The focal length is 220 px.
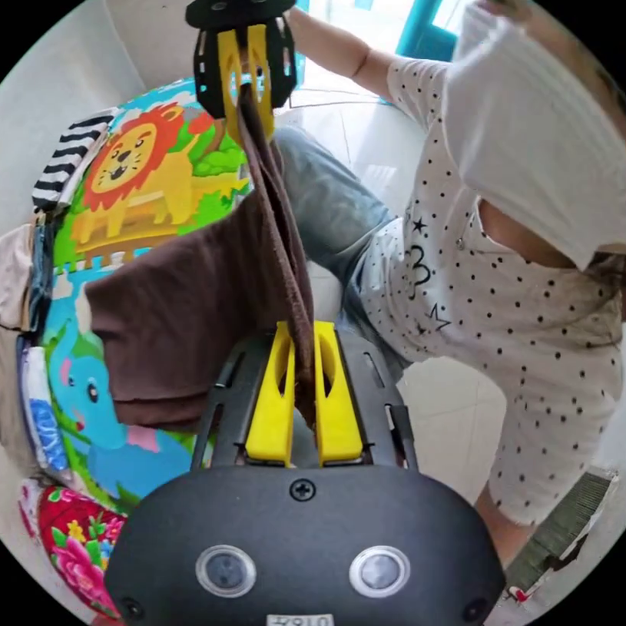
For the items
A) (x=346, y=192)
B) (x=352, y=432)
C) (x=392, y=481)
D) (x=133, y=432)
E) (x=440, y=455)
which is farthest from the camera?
(x=440, y=455)

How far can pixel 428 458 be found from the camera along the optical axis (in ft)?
4.263

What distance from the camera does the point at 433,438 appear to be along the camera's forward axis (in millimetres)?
1323

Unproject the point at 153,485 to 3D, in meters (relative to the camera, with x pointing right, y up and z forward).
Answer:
(-0.449, -0.482, 0.384)

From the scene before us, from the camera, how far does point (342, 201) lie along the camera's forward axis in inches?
24.12

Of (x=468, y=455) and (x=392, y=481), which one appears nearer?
(x=392, y=481)

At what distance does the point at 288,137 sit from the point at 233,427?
0.720m

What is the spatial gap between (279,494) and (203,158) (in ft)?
2.290

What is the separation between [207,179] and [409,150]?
1.833 m

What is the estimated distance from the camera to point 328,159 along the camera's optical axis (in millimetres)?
567

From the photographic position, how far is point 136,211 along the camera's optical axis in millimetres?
445

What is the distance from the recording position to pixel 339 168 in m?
0.585

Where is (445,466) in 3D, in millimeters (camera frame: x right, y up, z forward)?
(1085, -1234, 1297)

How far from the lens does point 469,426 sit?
53.37 inches

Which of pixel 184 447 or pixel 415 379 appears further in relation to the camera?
pixel 415 379

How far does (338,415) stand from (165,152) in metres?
0.800

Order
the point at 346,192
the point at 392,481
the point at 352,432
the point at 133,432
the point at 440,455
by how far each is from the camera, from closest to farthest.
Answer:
the point at 392,481, the point at 352,432, the point at 133,432, the point at 346,192, the point at 440,455

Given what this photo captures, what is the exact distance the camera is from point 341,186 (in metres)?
0.597

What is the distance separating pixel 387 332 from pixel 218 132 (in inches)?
30.26

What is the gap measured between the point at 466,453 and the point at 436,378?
82.0cm

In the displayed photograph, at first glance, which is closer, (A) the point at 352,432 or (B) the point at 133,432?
(A) the point at 352,432

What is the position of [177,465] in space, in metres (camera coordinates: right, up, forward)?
(-0.344, -0.387, 0.403)

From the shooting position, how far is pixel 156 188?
45.2cm
